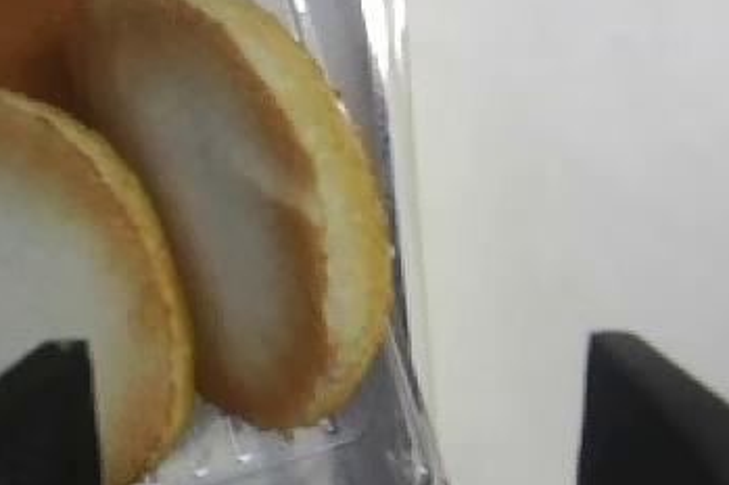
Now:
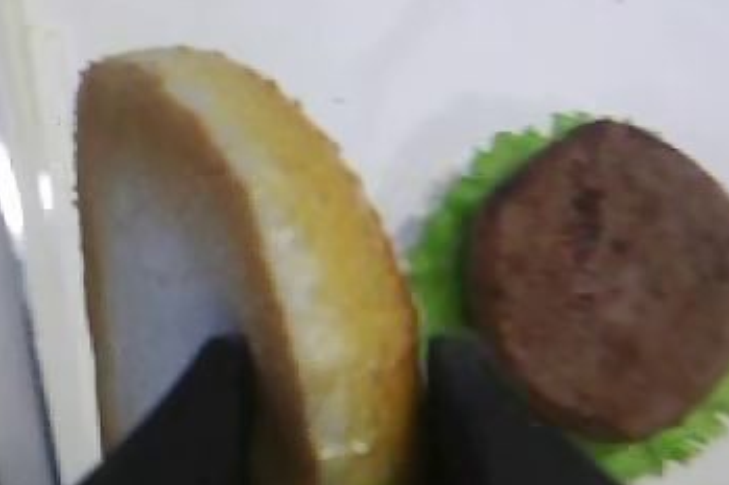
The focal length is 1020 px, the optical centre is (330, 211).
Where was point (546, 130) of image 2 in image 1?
out of view
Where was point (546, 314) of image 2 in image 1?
out of view
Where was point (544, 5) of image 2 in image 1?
out of view
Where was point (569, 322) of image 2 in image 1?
out of view
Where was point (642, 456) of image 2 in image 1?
out of view
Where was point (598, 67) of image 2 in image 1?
out of view
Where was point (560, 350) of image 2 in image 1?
out of view
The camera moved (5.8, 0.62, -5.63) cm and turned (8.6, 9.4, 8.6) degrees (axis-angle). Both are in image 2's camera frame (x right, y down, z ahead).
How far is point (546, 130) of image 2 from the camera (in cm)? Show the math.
Match in image 1: out of view, so can't triangulate
Estimated depth ≈ 35.3 cm
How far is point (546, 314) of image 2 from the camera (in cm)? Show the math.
Match in image 1: out of view, so can't triangulate
Estimated depth ≈ 29.5 cm
